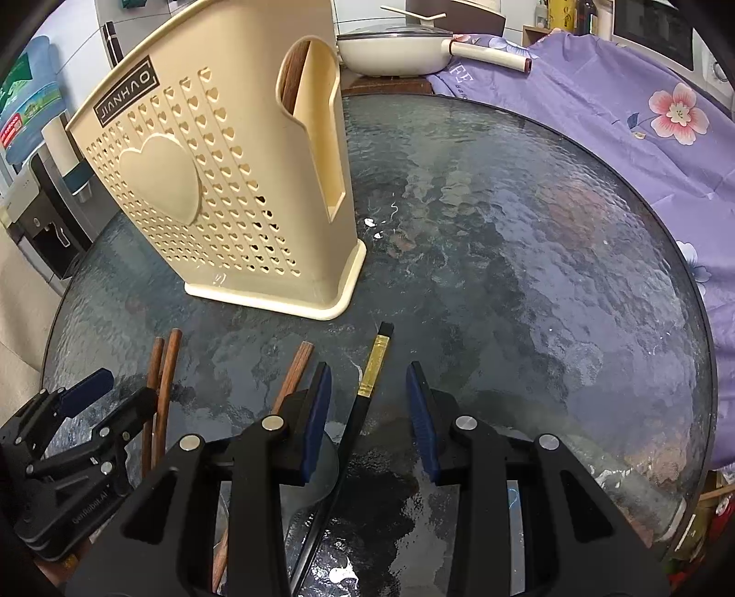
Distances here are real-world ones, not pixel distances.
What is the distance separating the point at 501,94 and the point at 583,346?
564 mm

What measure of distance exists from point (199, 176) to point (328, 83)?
6.3cm

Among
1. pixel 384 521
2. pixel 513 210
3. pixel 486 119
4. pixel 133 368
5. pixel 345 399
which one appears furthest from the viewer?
pixel 486 119

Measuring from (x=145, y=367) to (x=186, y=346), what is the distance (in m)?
0.04

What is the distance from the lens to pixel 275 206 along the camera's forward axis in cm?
9.5

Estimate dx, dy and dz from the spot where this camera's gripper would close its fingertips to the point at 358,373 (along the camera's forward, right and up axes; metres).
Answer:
(0.009, -0.006, -0.002)

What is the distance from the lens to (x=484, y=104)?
36.2 centimetres

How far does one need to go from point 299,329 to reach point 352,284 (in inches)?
1.56

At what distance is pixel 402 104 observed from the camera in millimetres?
379

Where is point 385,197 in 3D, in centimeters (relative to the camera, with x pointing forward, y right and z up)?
(22.0, 1.5, 8.0)

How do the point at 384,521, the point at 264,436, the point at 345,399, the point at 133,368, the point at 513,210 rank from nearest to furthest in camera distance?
the point at 264,436 < the point at 384,521 < the point at 345,399 < the point at 133,368 < the point at 513,210

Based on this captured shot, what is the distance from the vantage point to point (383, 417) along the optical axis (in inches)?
4.87

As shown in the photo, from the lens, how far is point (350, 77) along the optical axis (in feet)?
1.81

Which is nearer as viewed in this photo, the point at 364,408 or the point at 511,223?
the point at 364,408

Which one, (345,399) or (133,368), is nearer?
(345,399)

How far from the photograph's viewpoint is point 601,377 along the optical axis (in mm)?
114

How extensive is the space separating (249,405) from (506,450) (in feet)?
0.40

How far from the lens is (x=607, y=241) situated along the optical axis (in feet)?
0.56

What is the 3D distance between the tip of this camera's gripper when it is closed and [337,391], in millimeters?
19

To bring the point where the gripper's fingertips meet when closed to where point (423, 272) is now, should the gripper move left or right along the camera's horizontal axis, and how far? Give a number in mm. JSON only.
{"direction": "right", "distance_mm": 33}

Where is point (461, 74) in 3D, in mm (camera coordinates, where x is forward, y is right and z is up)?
(460, 210, 497)

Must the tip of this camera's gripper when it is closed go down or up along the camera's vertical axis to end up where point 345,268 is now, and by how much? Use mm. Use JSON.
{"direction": "up", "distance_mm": 52}

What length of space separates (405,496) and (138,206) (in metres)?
0.20

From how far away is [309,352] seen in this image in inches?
5.61

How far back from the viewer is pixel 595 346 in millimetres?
125

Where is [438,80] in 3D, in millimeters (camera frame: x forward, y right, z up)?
(482, 158, 484)

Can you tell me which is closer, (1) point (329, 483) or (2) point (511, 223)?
(1) point (329, 483)
